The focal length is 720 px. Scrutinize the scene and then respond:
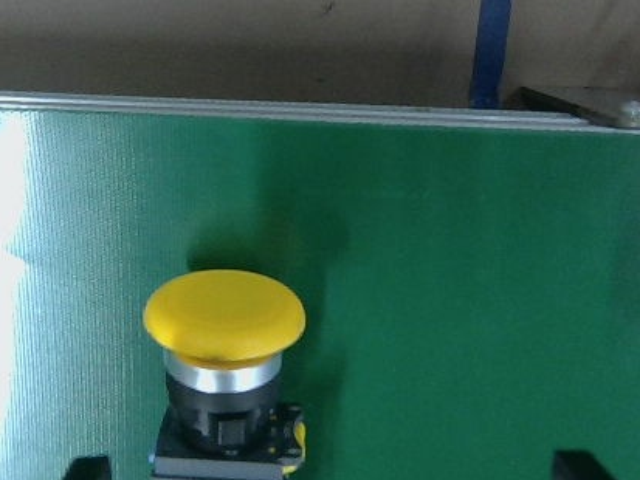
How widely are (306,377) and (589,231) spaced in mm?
85

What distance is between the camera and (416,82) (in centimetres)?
24.7

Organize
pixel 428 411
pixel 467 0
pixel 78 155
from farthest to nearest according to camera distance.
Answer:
pixel 467 0
pixel 428 411
pixel 78 155

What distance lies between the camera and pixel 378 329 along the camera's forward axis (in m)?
0.20

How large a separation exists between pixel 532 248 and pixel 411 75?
8.3cm

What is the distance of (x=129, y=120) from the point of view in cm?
17.9

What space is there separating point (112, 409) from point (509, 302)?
0.377 ft

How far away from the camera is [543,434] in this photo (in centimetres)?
21.2

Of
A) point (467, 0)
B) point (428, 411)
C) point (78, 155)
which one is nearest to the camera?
point (78, 155)

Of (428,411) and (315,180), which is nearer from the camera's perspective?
(315,180)

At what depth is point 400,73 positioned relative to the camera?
0.808 feet

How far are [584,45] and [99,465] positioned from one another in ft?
0.66

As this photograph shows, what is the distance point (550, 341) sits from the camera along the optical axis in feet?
0.67

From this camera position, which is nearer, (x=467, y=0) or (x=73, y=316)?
(x=73, y=316)

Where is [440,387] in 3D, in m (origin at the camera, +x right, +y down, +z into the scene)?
(0.034, 0.041, 0.206)

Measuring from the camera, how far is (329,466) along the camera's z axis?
0.21 meters

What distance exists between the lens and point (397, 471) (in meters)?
0.21

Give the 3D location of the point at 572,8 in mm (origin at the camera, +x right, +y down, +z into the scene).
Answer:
(83, -77, 241)

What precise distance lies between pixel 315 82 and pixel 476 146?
0.263 feet

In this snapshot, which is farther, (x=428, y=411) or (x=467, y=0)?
(x=467, y=0)

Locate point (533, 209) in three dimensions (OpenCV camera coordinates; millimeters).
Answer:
(55, -8, 190)

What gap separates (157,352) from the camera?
0.657 ft

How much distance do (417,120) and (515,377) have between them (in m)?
0.08
